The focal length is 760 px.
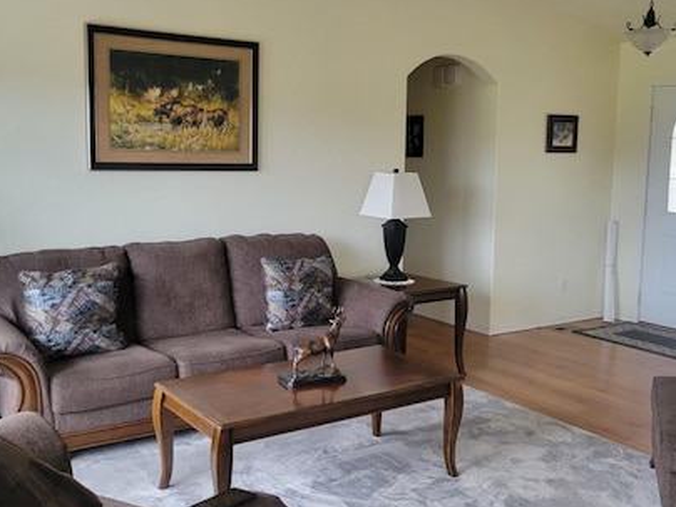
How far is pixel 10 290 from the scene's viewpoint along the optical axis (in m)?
3.71

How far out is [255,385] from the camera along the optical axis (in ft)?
10.2

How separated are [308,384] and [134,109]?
2.02 meters

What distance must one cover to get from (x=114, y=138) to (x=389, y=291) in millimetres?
1727

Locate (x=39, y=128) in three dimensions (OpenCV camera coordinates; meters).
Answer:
(-1.53, -0.65, 4.01)

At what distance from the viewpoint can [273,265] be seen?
14.1 ft

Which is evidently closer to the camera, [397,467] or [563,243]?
[397,467]

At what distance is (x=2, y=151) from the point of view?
3.92 metres

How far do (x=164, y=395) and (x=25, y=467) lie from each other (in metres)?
1.72

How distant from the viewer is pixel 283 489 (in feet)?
10.6

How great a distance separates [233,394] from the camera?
3.02 m

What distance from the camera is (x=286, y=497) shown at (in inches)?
124

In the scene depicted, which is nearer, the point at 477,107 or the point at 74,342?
the point at 74,342

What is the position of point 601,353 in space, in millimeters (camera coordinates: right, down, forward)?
(1905, 726, 5366)

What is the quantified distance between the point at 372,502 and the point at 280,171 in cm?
233

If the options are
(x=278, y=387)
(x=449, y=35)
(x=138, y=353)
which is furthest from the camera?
(x=449, y=35)

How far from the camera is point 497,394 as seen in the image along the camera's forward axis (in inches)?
176

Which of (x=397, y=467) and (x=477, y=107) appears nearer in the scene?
(x=397, y=467)

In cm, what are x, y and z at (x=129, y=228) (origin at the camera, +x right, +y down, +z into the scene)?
(-116, -14, 433)

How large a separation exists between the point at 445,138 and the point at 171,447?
3861mm

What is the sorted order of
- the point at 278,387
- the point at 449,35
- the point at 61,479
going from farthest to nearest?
the point at 449,35 > the point at 278,387 > the point at 61,479

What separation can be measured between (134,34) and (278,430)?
246 centimetres

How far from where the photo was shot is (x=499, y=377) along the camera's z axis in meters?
4.81
